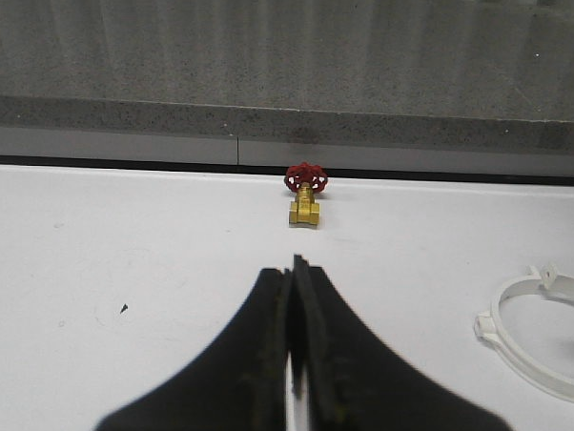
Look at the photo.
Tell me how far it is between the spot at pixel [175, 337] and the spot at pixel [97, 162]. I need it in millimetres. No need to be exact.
308 mm
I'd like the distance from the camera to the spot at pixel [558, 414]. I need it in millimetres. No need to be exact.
366 mm
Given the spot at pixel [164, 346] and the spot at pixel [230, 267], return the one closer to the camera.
the spot at pixel [164, 346]
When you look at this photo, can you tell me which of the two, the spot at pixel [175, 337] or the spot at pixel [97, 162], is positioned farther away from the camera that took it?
the spot at pixel [97, 162]
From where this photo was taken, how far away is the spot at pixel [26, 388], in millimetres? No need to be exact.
367 mm
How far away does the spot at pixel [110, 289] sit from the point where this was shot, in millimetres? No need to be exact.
448 mm
